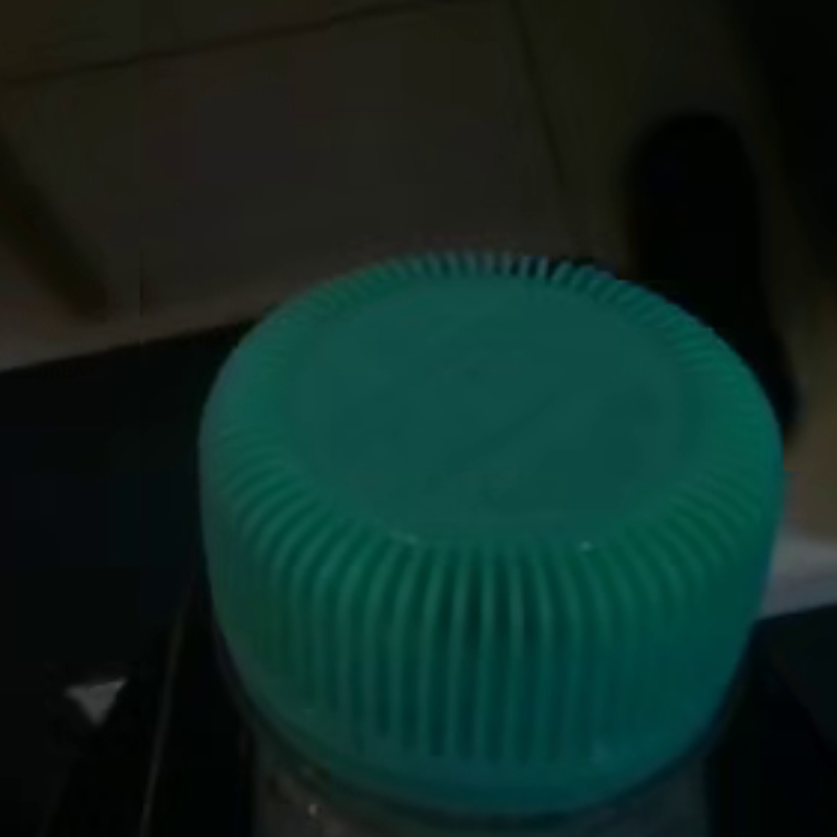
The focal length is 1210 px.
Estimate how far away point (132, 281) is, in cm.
55.5
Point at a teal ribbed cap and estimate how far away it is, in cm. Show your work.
Location: (492, 469)
Opposite edges: (207, 534), (772, 534)
Apparent span = 772 − 207 = 565 px
True span ≈ 3.1 cm
Depth = focal length × true span / apparent span = 1210 × 3.1 / 565 = 6.6 cm
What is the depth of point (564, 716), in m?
0.061
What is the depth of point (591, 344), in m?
0.073
